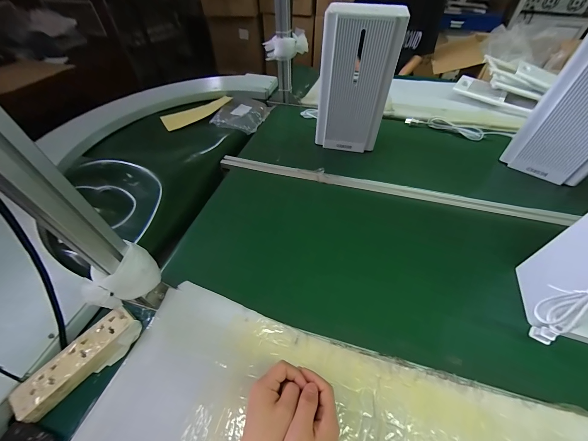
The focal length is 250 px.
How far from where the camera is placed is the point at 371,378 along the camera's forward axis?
15.16 inches

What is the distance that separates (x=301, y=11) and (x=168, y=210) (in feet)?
5.763

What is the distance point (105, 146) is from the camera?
0.868 meters

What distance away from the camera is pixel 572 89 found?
1.959 ft

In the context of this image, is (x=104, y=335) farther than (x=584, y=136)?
No

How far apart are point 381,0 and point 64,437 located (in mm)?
1732

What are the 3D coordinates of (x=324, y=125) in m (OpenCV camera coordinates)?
(0.096, -0.298, 0.780)

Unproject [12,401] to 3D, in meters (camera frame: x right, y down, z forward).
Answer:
(-0.406, 0.261, 0.358)

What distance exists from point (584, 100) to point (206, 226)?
0.964 m

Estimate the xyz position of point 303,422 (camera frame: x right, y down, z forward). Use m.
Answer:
(0.011, 0.234, 0.289)

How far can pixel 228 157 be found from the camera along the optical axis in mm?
781

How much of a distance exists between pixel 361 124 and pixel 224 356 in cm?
69.9

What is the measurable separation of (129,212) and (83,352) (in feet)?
1.113

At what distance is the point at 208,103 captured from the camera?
101.2cm

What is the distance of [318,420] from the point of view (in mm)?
301

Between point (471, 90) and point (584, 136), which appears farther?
point (471, 90)

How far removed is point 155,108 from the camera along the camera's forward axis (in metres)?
1.019

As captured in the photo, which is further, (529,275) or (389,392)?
(529,275)

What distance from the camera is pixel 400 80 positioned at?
43.47 inches

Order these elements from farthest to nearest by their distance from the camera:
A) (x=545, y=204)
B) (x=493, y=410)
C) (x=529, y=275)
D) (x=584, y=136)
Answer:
1. (x=545, y=204)
2. (x=584, y=136)
3. (x=529, y=275)
4. (x=493, y=410)

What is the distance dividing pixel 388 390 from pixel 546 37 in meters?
2.014

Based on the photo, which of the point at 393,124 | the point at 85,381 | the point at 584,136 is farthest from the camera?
the point at 393,124

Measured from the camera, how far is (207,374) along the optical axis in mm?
400
